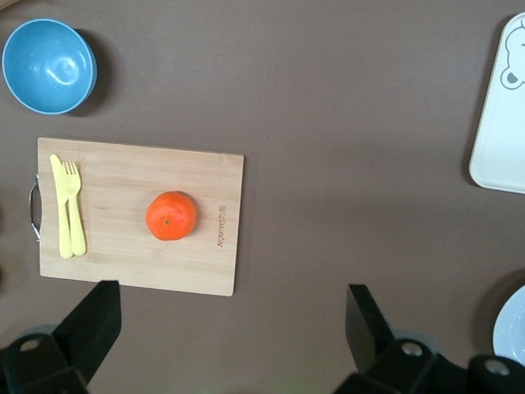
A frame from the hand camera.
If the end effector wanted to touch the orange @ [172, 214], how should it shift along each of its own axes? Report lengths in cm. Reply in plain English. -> The hand-frame displacement from the fingertips to the orange @ [172, 214] is 11.7 cm to the left, 5.3 cm down and 39.8 cm forward.
